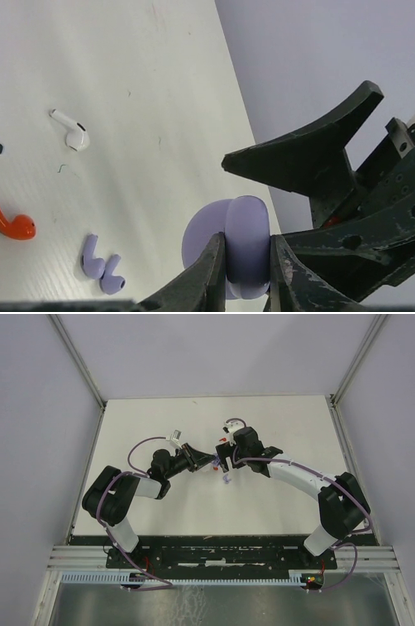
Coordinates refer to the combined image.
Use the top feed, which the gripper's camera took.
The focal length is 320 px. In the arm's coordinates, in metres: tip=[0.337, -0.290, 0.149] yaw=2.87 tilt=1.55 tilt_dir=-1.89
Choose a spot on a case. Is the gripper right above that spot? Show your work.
Case: pixel (247, 244)
Spot straight below the gripper: (36, 286)
Gap right in the image ≈ -0.010 m (as if seen from straight overhead; perspective puts the point's pixel right of the landing spot)
Gap up in the image ≈ -0.009 m (as if seen from straight overhead; perspective puts the point's pixel above the landing spot)
Image right, in the arm's axes = (cos(yaw), sin(yaw)) = (cos(2.87), sin(2.87)) = (-0.963, 0.268)
Image up, in the arm's axes = (-sin(yaw), cos(yaw)) = (-0.268, -0.963)
Move = gap right × image right + gap up × image up = -0.010 × (-0.963, 0.268) + (-0.009) × (-0.268, -0.963) = (0.012, 0.006) m
Goal = tip + move = (0.337, -0.290) + (0.012, 0.006) = (0.349, -0.284) m
Length of the move = √(0.012² + 0.006²) = 0.013 m
Lined up (within 0.02 m)? 0.013 < 0.02, so yes
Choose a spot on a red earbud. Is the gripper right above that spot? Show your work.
Red earbud: pixel (21, 227)
Spot straight below the gripper: (36, 286)
Gap right in the image ≈ -0.028 m
Gap up in the image ≈ 0.023 m
Image right, in the arm's axes = (cos(yaw), sin(yaw)) = (cos(2.87), sin(2.87)) = (-0.963, 0.268)
Image up, in the arm's axes = (-sin(yaw), cos(yaw)) = (-0.268, -0.963)
Move = gap right × image right + gap up × image up = -0.028 × (-0.963, 0.268) + 0.023 × (-0.268, -0.963) = (0.021, -0.030) m
Goal = tip + move = (0.337, -0.290) + (0.021, -0.030) = (0.358, -0.320) m
Length of the move = √(0.021² + (-0.030)²) = 0.037 m
Lined up (within 0.02 m)? 0.037 ≥ 0.02, so no
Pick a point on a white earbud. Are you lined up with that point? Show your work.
White earbud: pixel (73, 129)
Spot straight below the gripper: (36, 286)
Gap right in the image ≈ -0.026 m (as if seen from straight overhead; perspective puts the point's pixel right of the landing spot)
Gap up in the image ≈ 0.108 m
Image right, in the arm's axes = (cos(yaw), sin(yaw)) = (cos(2.87), sin(2.87)) = (-0.963, 0.268)
Image up, in the arm's axes = (-sin(yaw), cos(yaw)) = (-0.268, -0.963)
Move = gap right × image right + gap up × image up = -0.026 × (-0.963, 0.268) + 0.108 × (-0.268, -0.963) = (-0.004, -0.111) m
Goal = tip + move = (0.337, -0.290) + (-0.004, -0.111) = (0.333, -0.401) m
Length of the move = √((-0.004)² + (-0.111)²) = 0.111 m
Lined up (within 0.02 m)? 0.111 ≥ 0.02, so no
